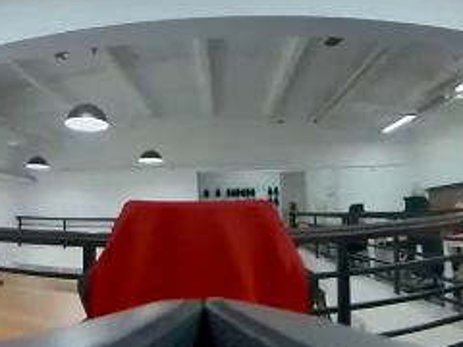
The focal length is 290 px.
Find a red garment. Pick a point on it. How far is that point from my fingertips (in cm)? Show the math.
Where the fingertips would meet: pixel (185, 289), depth ≈ 10.7 cm
Red garment: pixel (197, 253), depth ≈ 47.7 cm
Forward = object depth − fingertip depth = 47.7 − 10.7 = 37.0 cm
Right of the fingertips ≈ -0.2 cm
Down from the fingertips ≈ 11.7 cm
Total distance = √(forward² + right² + down²) = √(37.0² + (-0.2)² + 11.7²) = 38.8 cm
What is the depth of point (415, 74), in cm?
478.1
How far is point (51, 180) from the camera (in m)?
6.37
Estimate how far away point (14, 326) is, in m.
0.73
